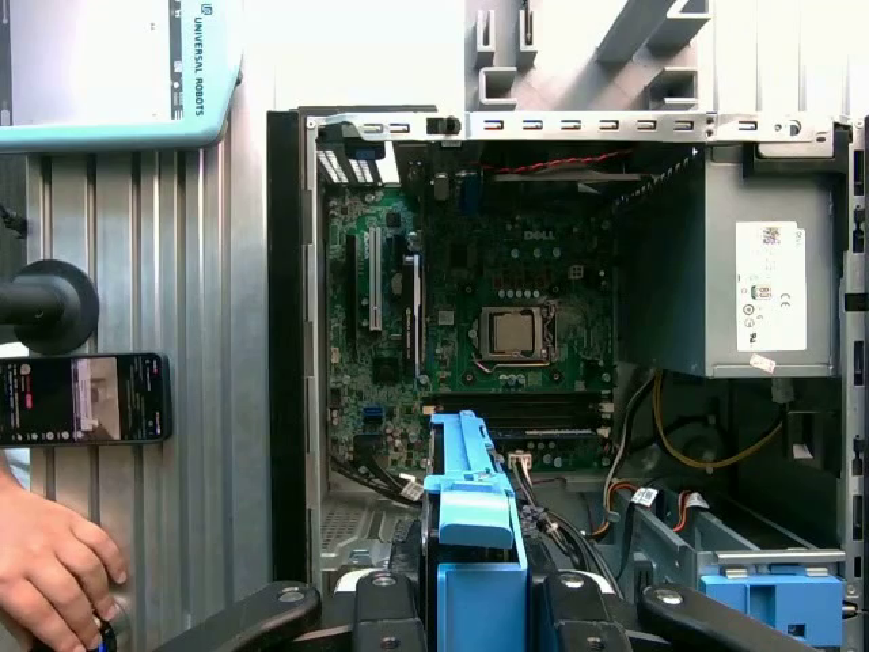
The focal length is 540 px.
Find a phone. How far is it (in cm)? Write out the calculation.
Position in the image: (71, 400)
Edge pixels: (83, 356), (86, 444)
Size in pixels = √((86 - 83)² + (444 - 356)²) = 88 px
True size ≈ 7.7 cm
Distance from the camera = focal length × true size / size in pixels = 540 × 7.7 / 88 = 47.2 cm
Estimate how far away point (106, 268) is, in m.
0.471
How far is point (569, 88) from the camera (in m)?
0.468
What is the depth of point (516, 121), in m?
0.303
